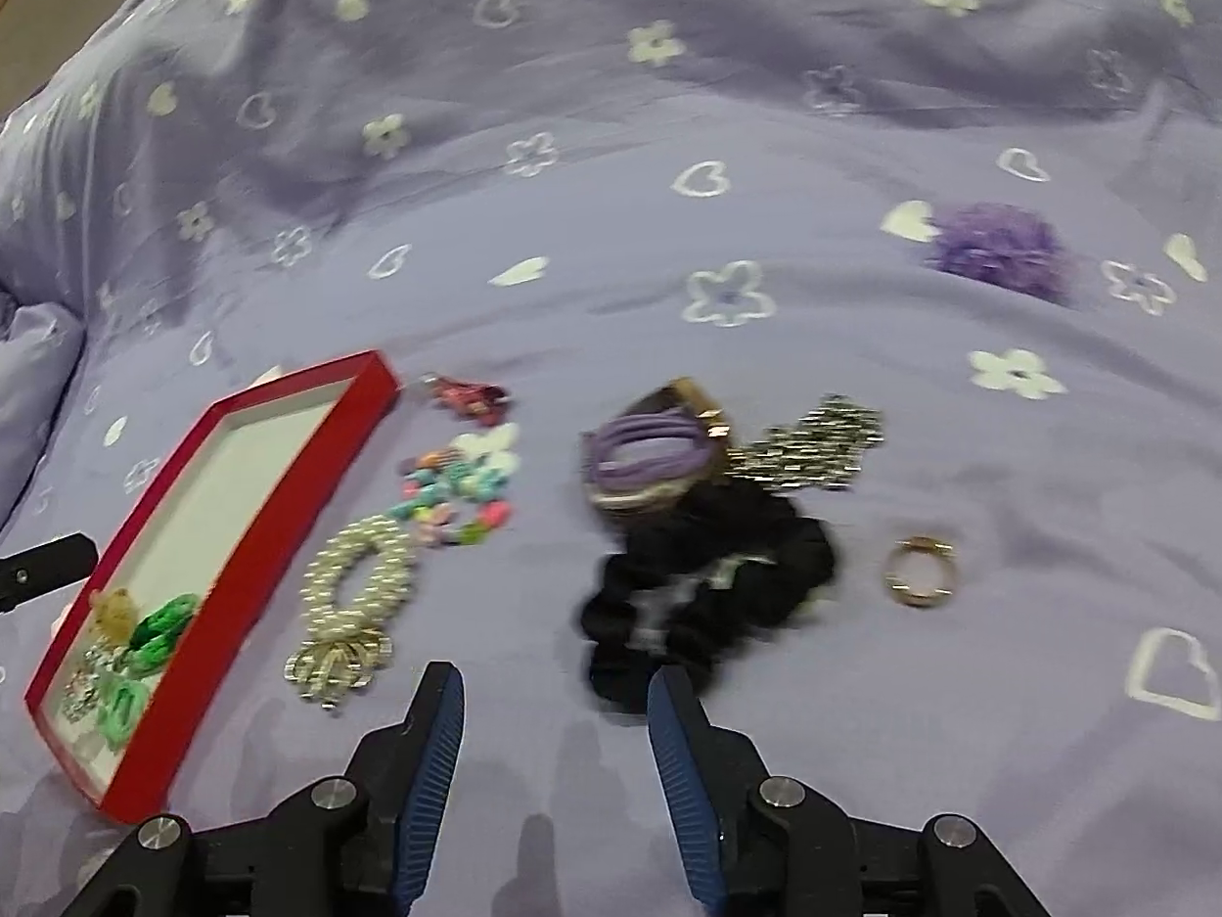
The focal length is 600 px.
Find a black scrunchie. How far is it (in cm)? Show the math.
Location: (723, 517)
Edges: (637, 526), (736, 641)
Apparent span = sqrt((736 - 637)^2 + (641 - 526)^2) = 152 px
Real span: about 4.7 cm
Depth = focal length * real span / apparent span = 600 * 4.7 / 152 = 18.6 cm
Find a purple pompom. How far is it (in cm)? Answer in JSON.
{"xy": [989, 243], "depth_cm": 20.4}
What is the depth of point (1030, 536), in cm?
14.9
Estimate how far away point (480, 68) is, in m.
0.404
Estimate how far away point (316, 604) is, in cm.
24.4
